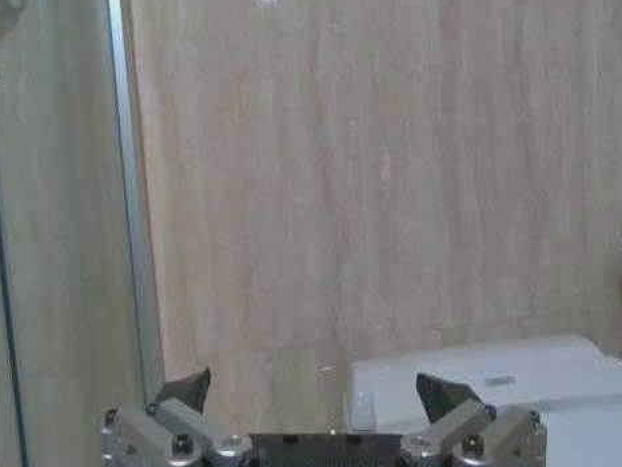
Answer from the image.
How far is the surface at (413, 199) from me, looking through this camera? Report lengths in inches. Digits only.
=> 34.4
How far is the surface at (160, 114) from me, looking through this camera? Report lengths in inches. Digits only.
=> 34.4
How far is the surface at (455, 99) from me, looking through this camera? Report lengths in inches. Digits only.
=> 34.3
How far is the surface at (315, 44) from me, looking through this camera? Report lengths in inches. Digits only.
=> 34.0
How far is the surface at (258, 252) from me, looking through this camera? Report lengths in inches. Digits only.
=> 34.3
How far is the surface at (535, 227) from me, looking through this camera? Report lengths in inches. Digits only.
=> 34.8
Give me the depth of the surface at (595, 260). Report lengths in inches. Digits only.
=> 34.9
